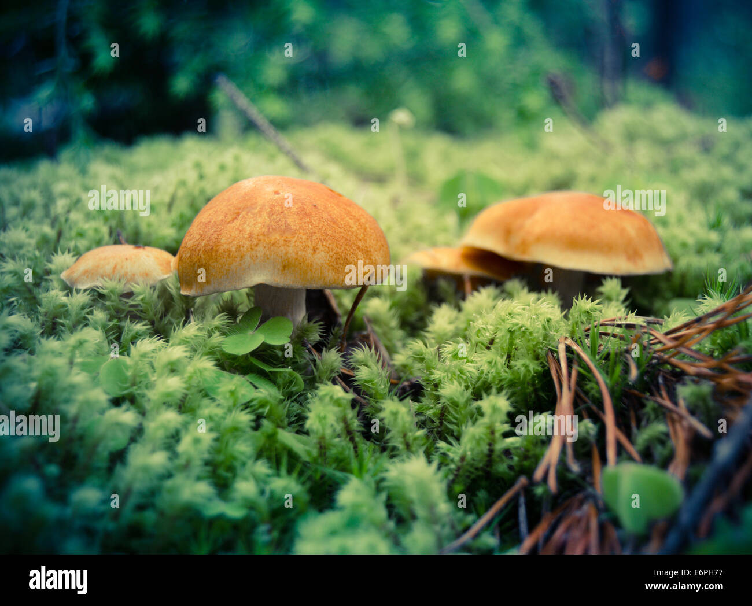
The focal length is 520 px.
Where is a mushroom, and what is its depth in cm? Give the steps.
Pixel: (280, 243)
Edges: (177, 251), (385, 240)
Apparent size = √((385 − 177)² + (251 − 240)²) = 208 px
Physical size ≈ 5.6 cm
Distance = focal length × physical size ÷ apparent size = 520 × 5.6 ÷ 208 = 14.0 cm
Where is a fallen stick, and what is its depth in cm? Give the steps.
Pixel: (258, 119)
Edges: (217, 74), (309, 172)
Apparent size = √((309 − 217)² + (172 − 74)²) = 134 px
Physical size ≈ 6.4 cm
Distance = focal length × physical size ÷ apparent size = 520 × 6.4 ÷ 134 = 24.8 cm
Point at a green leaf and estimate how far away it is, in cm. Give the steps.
Pixel: (641, 494)
Edges: (603, 486), (681, 503)
Apparent size = √((681 − 603)² + (503 − 486)²) = 80 px
Physical size ≈ 1.5 cm
Distance = focal length × physical size ÷ apparent size = 520 × 1.5 ÷ 80 = 9.8 cm
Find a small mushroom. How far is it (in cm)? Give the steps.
Pixel: (568, 238)
Edges: (471, 225), (668, 255)
Apparent size = √((668 − 471)² + (255 − 225)²) = 199 px
Physical size ≈ 6.8 cm
Distance = focal length × physical size ÷ apparent size = 520 × 6.8 ÷ 199 = 17.8 cm
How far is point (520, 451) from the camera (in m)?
0.122
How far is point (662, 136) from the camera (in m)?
0.348
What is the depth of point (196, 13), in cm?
35.1
